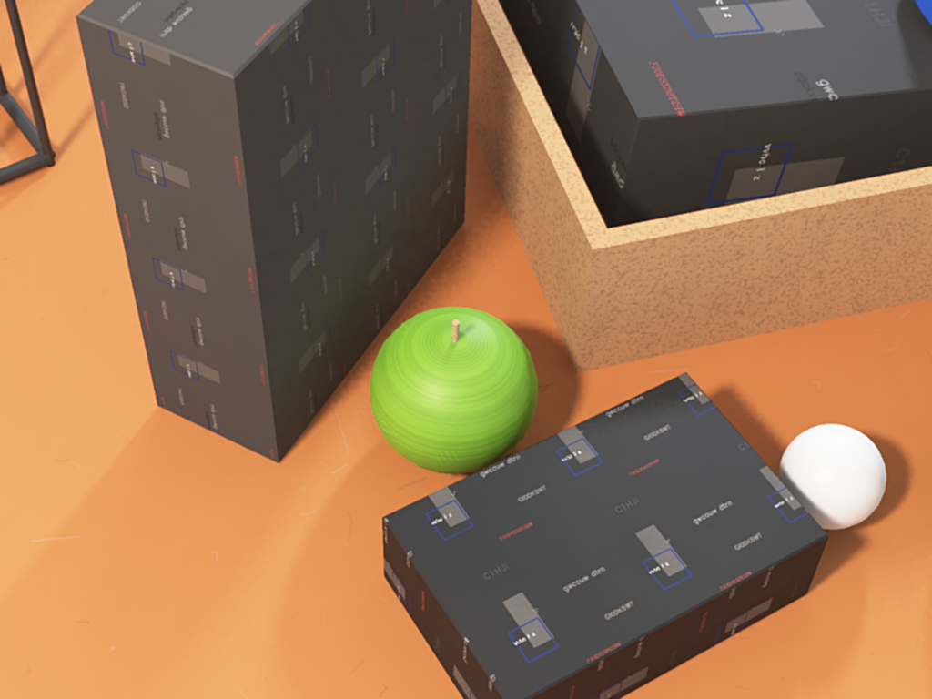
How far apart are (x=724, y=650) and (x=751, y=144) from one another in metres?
0.220

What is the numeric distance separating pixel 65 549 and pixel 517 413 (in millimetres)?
178

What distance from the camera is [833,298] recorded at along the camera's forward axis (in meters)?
0.656

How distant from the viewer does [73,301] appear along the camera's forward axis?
0.663m

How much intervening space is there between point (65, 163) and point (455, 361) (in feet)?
0.822

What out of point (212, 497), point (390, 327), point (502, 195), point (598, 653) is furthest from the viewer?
point (502, 195)

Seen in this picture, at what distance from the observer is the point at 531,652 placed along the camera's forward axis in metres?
0.514

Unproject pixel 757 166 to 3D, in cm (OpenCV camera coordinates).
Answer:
(12.6, -7.9, 66.8)

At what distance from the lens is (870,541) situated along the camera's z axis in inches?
23.43

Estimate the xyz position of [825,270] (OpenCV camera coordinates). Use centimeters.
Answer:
(14.9, -3.3, 63.9)

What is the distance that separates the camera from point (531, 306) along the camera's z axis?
26.29 inches

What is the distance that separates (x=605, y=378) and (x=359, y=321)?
0.346 feet

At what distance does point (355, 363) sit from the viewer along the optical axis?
0.643 m

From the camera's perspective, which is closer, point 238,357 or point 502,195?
point 238,357

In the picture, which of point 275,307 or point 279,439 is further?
point 279,439

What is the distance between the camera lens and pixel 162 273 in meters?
0.555

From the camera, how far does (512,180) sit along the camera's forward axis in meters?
0.684

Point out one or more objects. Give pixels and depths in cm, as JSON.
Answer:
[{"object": "ball", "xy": [834, 474], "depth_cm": 57.0}]
